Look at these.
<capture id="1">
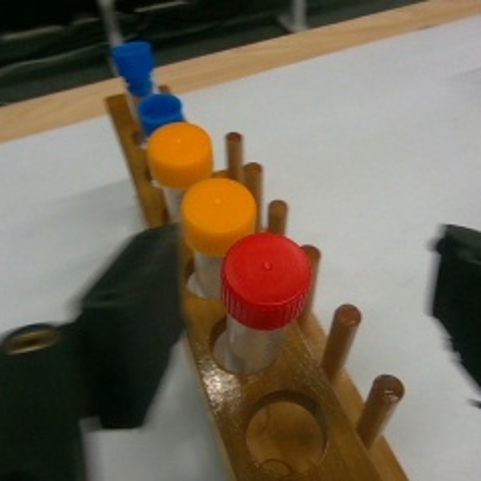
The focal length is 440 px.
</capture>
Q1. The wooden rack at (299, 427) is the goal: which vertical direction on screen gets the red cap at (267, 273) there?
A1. down

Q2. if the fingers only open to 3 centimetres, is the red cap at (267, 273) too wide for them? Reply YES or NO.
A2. NO

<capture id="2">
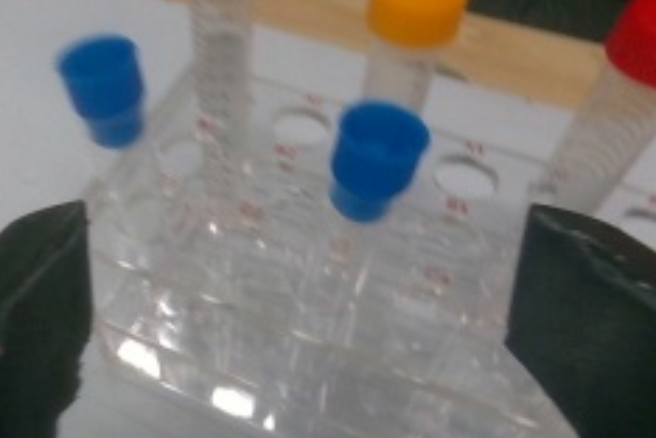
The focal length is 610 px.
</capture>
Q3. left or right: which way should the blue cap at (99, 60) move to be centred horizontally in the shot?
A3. right

